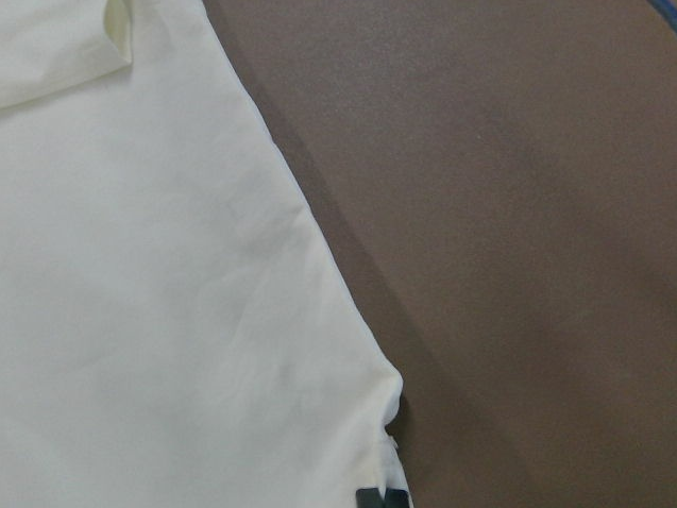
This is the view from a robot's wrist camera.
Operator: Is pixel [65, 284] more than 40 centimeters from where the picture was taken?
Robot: No
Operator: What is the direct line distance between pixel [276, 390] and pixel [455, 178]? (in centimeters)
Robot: My estimate is 10.9 centimeters.
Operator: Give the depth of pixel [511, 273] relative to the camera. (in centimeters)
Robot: Close to 18.2 centimeters.
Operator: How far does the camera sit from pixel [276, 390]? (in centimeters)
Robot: Roughly 19.0 centimeters from the viewpoint.
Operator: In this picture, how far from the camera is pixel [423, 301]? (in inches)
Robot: That's 7.4 inches.
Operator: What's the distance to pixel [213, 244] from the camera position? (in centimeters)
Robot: The depth is 21.0 centimeters.
